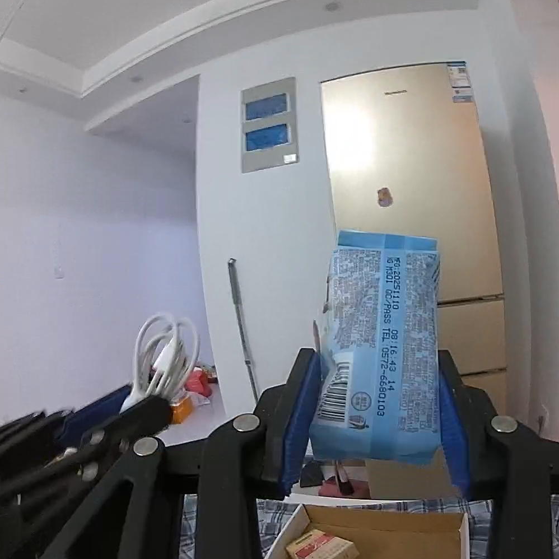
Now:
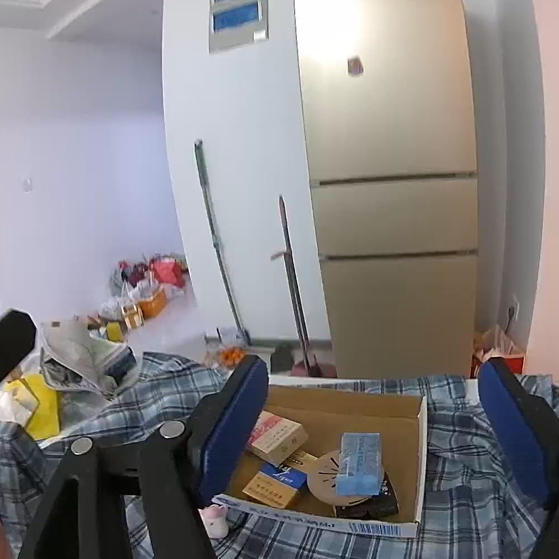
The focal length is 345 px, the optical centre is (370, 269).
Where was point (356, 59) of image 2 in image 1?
[385, 189]
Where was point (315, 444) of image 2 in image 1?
[364, 558]
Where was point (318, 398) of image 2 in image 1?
[365, 518]
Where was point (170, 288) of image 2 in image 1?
[197, 396]
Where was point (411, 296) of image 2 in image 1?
hidden
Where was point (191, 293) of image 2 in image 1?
[219, 403]
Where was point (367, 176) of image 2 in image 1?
hidden
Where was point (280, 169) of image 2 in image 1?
[312, 292]
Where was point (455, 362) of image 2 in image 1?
hidden
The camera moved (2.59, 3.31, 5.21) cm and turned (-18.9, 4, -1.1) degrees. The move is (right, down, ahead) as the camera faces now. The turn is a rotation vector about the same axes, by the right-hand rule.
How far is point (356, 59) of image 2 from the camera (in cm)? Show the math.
In image 1: (385, 189)
Lens distortion: too large to triangulate
Depth by eye ≈ 88.9 cm
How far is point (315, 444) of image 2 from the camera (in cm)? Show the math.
In image 1: (364, 558)
Lens distortion: too large to triangulate
Depth by eye ≈ 38.9 cm
